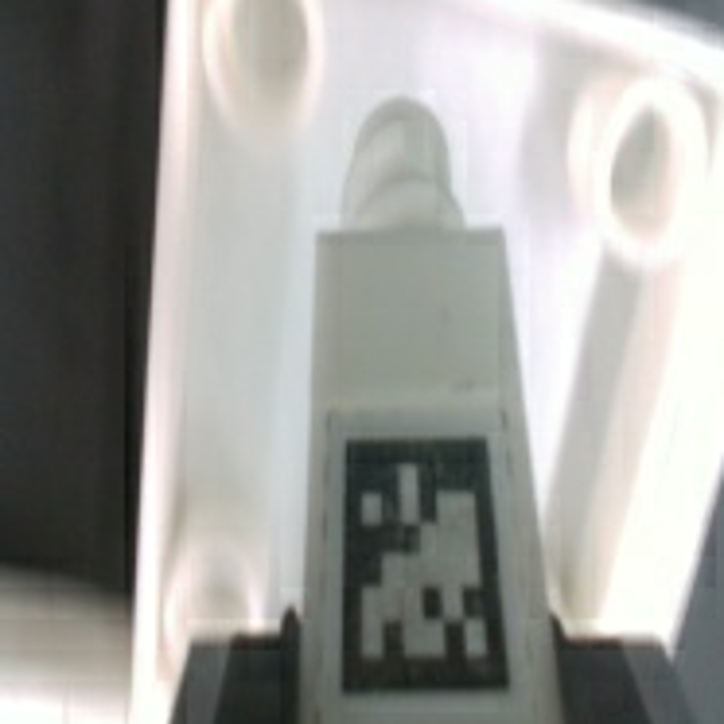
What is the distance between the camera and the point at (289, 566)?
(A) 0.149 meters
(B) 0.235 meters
B
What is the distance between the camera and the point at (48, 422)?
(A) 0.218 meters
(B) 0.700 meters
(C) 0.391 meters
A
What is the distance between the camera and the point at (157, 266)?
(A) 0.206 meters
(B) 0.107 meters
A
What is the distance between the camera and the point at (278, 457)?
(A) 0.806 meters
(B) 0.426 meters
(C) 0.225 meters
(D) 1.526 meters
C
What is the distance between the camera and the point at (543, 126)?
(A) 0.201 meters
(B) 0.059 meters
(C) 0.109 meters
A
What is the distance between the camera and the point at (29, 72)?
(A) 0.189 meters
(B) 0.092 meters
A
